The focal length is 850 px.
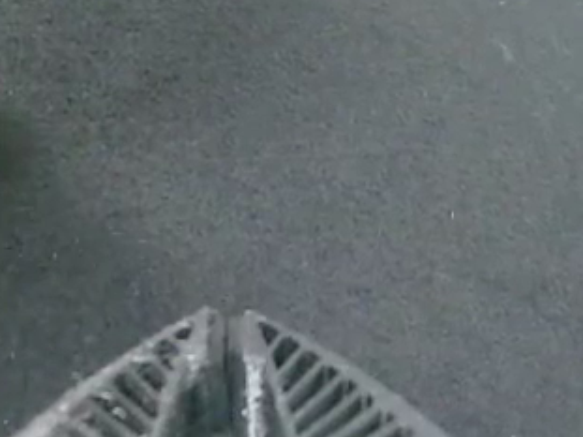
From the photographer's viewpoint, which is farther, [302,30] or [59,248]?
[302,30]

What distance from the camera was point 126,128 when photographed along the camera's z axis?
0.732ft

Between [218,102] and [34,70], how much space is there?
50 mm

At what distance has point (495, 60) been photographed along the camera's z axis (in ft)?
0.921

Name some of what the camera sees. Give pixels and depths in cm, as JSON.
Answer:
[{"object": "desk", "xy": [492, 122], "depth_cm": 26.5}]

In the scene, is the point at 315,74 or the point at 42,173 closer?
the point at 42,173

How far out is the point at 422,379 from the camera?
210 millimetres

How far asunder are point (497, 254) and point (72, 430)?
0.522ft

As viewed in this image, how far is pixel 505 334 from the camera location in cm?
22.4

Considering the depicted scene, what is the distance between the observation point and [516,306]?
230 mm

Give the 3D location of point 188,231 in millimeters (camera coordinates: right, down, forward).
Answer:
(-26, 3, 212)

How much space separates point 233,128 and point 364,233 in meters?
0.046

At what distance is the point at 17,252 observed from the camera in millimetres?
196

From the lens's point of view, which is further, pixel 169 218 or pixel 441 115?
pixel 441 115

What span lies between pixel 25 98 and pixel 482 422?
0.141 meters

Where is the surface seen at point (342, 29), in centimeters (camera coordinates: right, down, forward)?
(1.6, -6.0, 26.7)

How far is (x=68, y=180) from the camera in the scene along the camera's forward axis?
210 millimetres

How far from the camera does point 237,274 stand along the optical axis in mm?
210
